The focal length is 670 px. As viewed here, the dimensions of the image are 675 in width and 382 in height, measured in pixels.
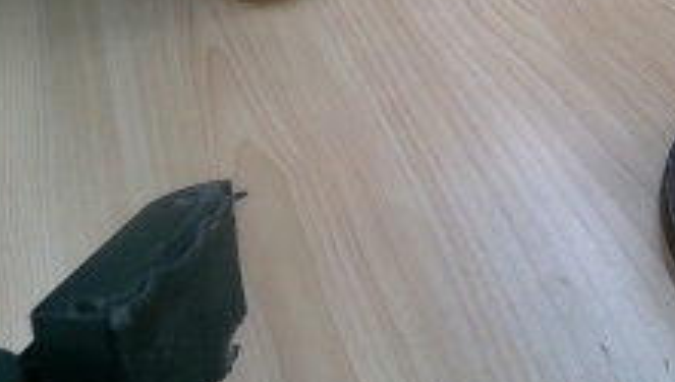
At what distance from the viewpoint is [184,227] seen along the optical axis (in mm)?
86

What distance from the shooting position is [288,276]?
0.225m

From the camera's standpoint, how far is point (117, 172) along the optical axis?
0.882 feet

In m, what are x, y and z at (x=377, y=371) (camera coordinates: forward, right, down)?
(0.199, 0.013, 0.054)

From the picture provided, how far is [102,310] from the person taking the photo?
0.069 meters

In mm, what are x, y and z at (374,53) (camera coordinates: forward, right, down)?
(275, 16, -57)

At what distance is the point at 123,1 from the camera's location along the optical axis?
330 millimetres

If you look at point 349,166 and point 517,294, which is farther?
point 349,166

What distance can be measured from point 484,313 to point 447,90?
0.308ft

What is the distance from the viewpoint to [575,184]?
0.218 meters

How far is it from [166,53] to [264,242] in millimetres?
114

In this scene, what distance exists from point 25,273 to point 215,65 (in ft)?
0.355

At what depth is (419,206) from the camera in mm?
228

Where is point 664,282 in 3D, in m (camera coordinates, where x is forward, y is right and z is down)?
(0.192, 0.100, 0.028)

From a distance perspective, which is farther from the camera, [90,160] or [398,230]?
[90,160]

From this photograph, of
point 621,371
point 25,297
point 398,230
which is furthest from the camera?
point 25,297

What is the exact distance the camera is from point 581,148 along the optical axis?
226 mm

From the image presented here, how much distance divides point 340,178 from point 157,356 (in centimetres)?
16.9

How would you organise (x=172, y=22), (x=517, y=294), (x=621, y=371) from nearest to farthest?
(x=621, y=371)
(x=517, y=294)
(x=172, y=22)

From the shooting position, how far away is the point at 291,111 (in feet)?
0.874

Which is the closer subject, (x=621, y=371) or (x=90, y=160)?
(x=621, y=371)

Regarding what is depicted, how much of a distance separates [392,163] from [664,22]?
0.125 m

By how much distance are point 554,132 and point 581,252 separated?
0.049m
